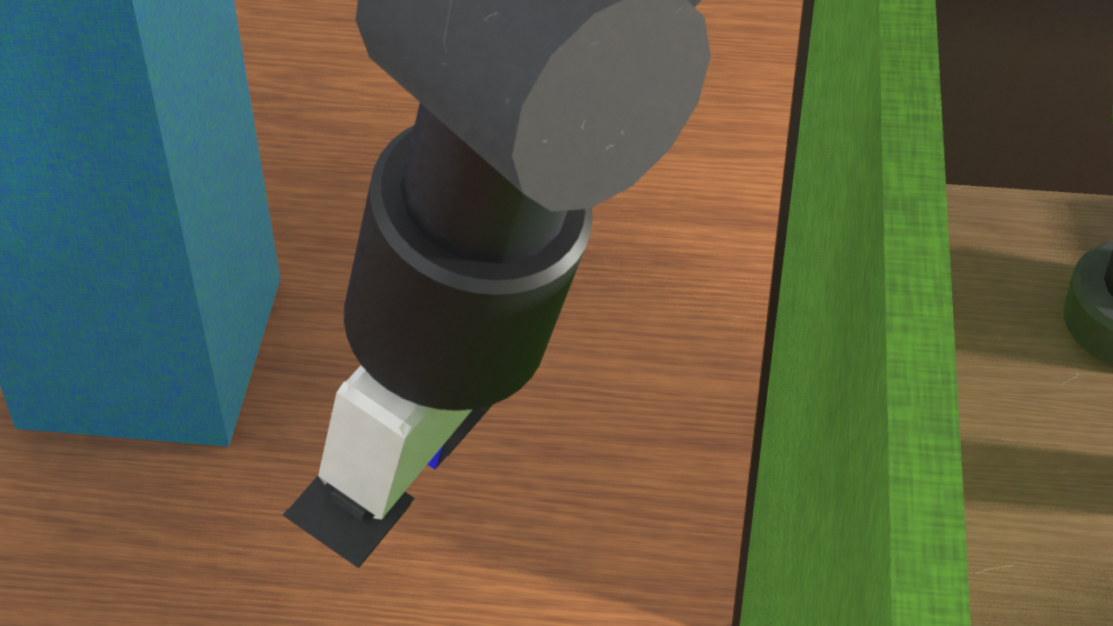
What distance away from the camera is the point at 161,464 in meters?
1.994

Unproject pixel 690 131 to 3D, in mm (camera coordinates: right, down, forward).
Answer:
(178, -241, 2380)

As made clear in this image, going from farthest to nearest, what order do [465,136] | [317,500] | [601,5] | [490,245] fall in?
[317,500] → [490,245] → [465,136] → [601,5]

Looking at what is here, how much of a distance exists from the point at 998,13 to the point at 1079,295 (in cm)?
26.2

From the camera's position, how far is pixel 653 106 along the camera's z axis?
0.476 m

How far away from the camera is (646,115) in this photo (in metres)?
0.477

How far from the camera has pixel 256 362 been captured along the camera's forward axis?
2.099m

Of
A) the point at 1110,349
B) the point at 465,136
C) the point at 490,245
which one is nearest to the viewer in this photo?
the point at 465,136

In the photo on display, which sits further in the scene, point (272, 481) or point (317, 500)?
point (272, 481)

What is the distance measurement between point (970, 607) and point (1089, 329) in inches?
8.19

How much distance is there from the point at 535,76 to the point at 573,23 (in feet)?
0.052

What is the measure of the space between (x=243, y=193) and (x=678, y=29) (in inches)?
61.84

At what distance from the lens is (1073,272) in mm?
1087

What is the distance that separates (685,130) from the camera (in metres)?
2.381

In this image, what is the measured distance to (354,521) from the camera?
63.0 cm

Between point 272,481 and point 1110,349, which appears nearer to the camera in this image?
point 1110,349

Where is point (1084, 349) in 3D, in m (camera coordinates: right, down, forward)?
(0.318, 0.022, 1.080)

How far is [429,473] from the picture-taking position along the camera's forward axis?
198.3cm

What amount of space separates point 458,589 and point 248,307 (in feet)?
1.384

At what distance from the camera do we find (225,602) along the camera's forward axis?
1.867 meters

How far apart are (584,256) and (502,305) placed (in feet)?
5.544

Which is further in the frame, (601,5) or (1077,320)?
(1077,320)

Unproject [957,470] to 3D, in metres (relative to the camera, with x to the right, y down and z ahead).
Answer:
(0.110, 0.043, 0.493)
